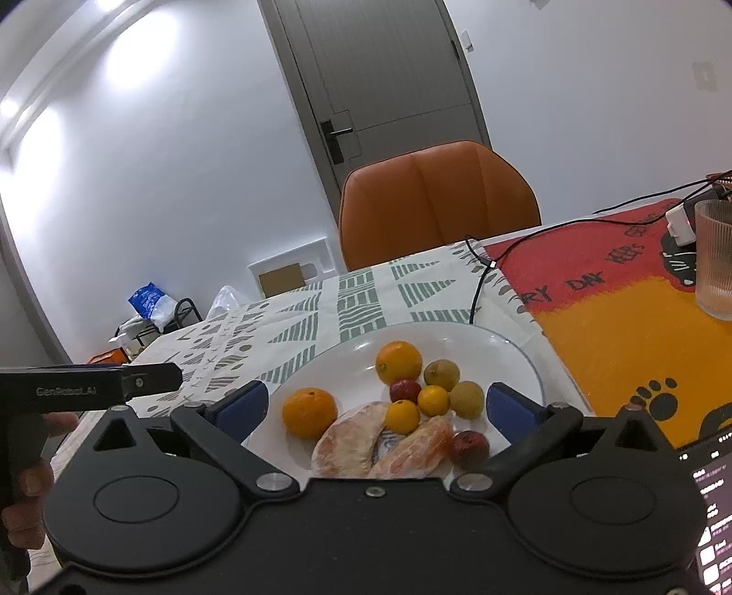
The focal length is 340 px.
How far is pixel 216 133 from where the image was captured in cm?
148.8

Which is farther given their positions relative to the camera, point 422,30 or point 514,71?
point 422,30

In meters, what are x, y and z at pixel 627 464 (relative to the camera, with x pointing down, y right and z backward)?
(0.034, 0.053, -0.051)

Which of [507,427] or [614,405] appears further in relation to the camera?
[614,405]

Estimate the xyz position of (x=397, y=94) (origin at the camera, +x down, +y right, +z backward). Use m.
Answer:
(-1.021, 0.109, -1.452)

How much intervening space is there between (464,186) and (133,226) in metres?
1.914

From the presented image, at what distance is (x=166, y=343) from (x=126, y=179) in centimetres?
164.9

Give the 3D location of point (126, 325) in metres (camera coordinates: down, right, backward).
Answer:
(0.145, -1.553, -1.712)

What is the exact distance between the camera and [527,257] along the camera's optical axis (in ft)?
1.457

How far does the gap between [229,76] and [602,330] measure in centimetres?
188.1

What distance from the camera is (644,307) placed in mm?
266

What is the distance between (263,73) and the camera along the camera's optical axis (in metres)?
1.373

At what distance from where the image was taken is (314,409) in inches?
9.50

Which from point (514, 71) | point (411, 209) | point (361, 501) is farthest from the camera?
point (514, 71)

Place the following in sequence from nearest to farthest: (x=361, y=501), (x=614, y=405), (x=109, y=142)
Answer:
1. (x=361, y=501)
2. (x=614, y=405)
3. (x=109, y=142)

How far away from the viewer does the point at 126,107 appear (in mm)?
1344

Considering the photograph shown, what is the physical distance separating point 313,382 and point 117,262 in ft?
7.240

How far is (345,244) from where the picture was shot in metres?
0.730

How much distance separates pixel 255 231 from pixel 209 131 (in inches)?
24.40

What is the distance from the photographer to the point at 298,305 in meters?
0.512

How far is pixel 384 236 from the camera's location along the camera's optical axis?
0.756 m

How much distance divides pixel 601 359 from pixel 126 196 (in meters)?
2.258

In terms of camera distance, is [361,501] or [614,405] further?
[614,405]
